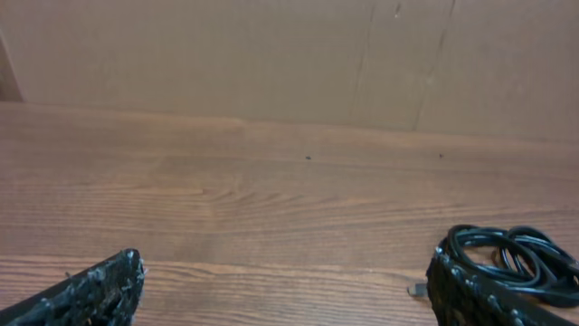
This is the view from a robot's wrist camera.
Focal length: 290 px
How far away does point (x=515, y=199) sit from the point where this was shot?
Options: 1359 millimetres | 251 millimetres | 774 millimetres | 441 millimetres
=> 441 millimetres
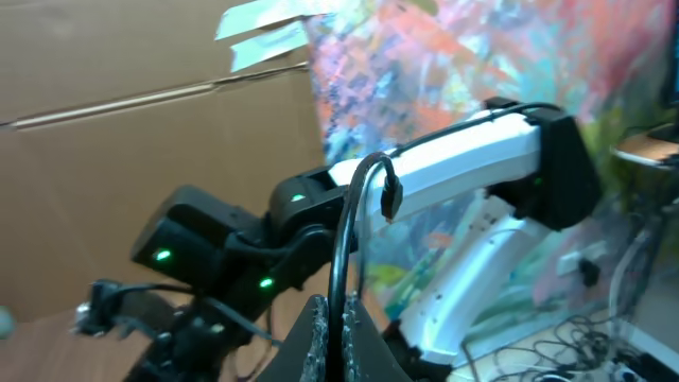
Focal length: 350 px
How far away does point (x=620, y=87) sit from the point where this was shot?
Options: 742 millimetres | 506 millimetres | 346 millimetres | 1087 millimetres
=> 1087 millimetres
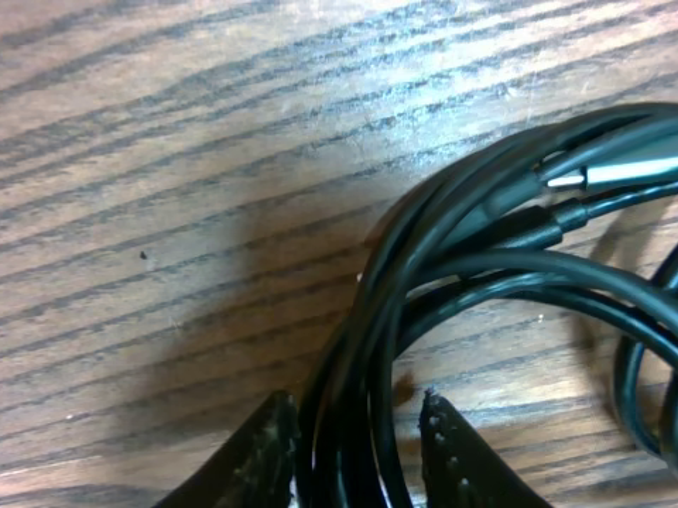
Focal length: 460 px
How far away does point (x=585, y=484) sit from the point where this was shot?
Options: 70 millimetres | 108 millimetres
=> 108 millimetres
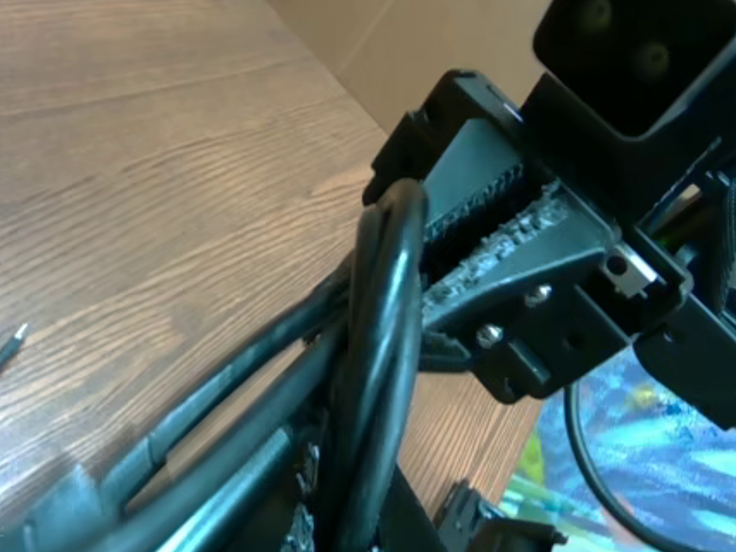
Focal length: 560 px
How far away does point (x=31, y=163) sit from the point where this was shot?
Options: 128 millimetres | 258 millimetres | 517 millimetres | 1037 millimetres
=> 517 millimetres
